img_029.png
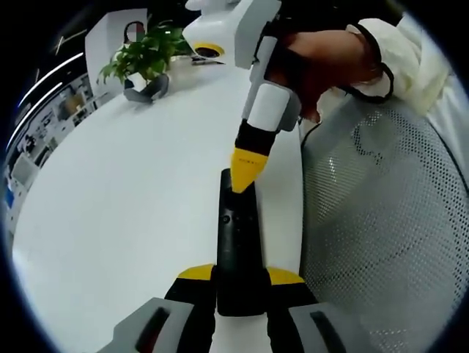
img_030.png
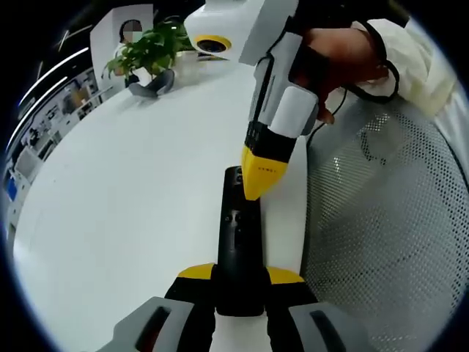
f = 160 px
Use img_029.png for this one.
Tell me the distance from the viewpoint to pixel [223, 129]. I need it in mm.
265 millimeters.
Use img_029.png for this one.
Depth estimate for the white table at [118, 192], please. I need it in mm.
171 millimeters.
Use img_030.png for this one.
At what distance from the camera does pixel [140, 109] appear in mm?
347 millimeters.
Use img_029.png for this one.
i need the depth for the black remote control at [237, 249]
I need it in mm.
111 millimeters.
